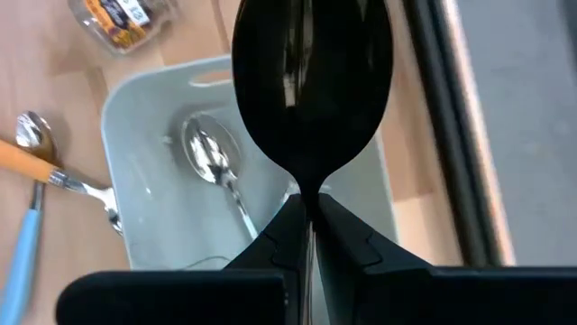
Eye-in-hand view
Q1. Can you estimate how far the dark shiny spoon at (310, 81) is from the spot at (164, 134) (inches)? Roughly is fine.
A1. approx. 6 inches

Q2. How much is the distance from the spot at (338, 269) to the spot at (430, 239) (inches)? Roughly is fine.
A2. approx. 7 inches

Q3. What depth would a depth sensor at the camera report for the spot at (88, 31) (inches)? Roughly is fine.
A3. approx. 7 inches

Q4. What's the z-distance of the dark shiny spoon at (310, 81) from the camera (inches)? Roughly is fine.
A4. approx. 3 inches

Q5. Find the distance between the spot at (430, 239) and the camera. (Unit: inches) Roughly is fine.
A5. approx. 9 inches

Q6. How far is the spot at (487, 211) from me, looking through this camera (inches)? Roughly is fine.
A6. approx. 9 inches

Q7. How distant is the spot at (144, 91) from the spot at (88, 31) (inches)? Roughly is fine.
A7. approx. 3 inches

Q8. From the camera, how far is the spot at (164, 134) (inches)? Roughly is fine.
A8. approx. 8 inches

